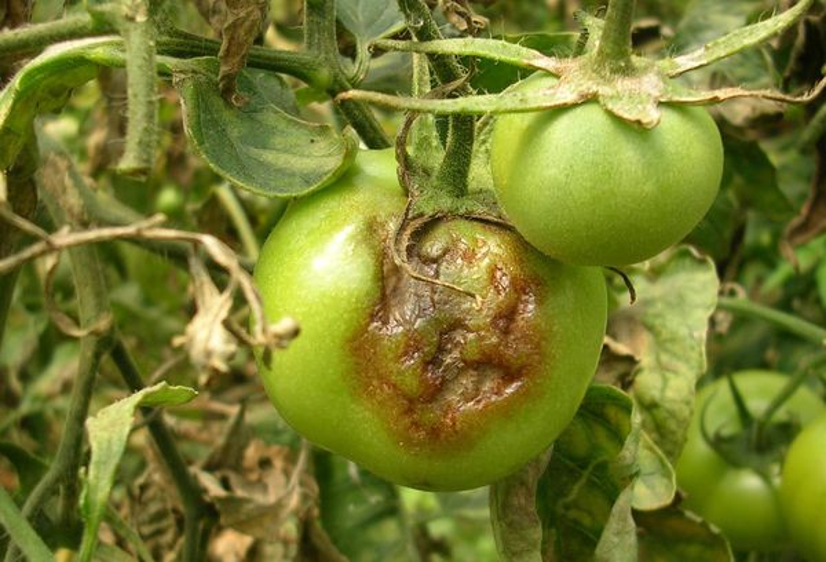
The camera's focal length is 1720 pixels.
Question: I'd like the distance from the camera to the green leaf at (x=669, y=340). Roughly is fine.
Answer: 19 inches.

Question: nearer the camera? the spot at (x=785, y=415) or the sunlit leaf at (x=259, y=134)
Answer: The sunlit leaf at (x=259, y=134).

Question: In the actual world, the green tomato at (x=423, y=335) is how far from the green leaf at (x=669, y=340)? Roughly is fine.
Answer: 6 inches.

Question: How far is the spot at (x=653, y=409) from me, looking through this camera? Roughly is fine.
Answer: 18 inches.

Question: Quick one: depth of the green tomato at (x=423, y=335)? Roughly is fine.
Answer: 14 inches.

